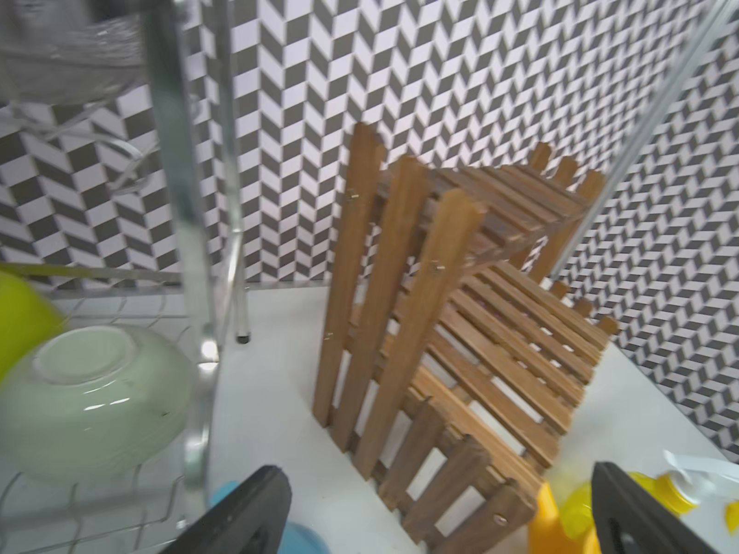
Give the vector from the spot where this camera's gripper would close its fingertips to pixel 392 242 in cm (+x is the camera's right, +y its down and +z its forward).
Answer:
(0.4, -7.5, 11.0)

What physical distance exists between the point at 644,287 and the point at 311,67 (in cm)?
76.8

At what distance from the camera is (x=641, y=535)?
2.13 inches

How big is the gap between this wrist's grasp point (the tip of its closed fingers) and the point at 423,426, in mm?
163

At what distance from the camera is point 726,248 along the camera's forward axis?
0.50 meters

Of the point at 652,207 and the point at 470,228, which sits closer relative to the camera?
the point at 470,228

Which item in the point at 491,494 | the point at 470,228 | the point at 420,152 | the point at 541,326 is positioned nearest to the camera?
the point at 470,228

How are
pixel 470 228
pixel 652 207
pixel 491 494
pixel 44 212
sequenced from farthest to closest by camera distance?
1. pixel 652 207
2. pixel 44 212
3. pixel 491 494
4. pixel 470 228

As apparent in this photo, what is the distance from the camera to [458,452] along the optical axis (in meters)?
0.22

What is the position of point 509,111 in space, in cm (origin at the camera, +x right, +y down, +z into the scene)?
(23.2, -25.4, 49.4)

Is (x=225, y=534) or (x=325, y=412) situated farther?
(x=325, y=412)

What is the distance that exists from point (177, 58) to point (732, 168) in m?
0.82

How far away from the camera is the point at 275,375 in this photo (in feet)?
1.32

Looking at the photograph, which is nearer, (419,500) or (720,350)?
(419,500)

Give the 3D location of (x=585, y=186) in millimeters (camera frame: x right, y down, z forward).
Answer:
(257, -101, 341)

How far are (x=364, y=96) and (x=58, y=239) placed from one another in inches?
15.17

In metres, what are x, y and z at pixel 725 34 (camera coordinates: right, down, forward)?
(0.641, -0.414, 0.496)

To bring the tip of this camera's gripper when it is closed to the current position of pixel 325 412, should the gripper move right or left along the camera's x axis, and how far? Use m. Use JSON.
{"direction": "left", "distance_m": 0.059}

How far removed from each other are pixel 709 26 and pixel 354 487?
3.001 feet

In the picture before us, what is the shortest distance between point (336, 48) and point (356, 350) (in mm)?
320

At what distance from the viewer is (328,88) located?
1.284ft

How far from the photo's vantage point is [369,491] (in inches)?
12.63

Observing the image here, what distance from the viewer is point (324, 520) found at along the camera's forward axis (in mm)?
297

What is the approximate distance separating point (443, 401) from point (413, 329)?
0.07 metres

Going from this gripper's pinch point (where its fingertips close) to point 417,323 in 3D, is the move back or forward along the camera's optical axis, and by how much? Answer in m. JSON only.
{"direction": "forward", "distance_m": 0.111}

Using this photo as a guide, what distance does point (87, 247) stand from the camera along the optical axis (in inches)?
16.24

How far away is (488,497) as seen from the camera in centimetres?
21.2
